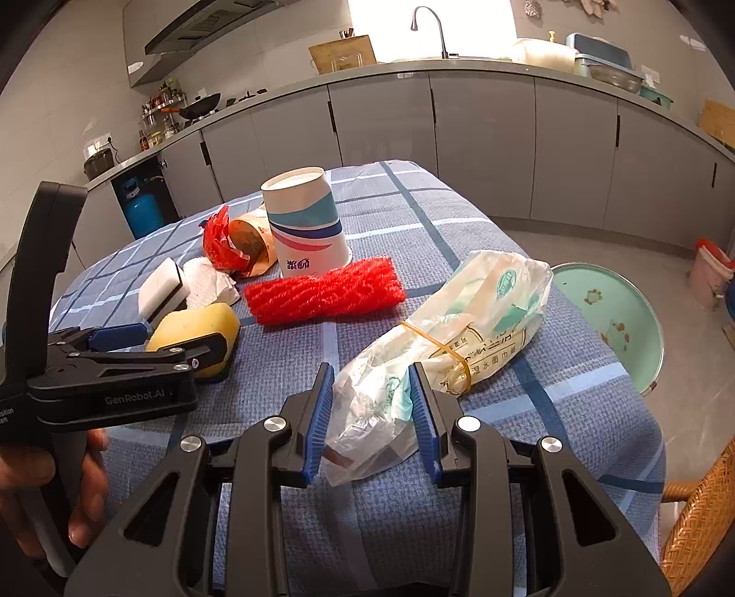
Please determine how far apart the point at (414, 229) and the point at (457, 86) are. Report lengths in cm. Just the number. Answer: 97.2
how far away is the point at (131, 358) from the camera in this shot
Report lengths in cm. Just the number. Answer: 9.4
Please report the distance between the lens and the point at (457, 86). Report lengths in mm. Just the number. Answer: 817
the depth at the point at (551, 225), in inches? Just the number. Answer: 42.4
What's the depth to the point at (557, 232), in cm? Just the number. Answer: 108.6
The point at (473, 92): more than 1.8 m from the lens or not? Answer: nope
